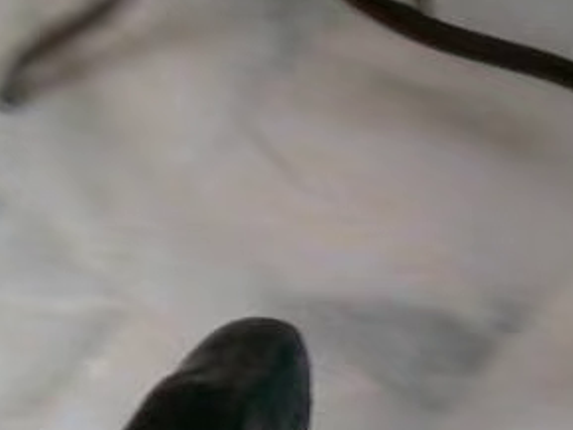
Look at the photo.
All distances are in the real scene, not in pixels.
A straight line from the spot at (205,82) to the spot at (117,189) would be 13.6 centimetres long.
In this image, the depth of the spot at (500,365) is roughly 63.6 centimetres.
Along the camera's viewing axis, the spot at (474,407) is 63.0 centimetres out.
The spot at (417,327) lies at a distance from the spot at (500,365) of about 7.8 centimetres.
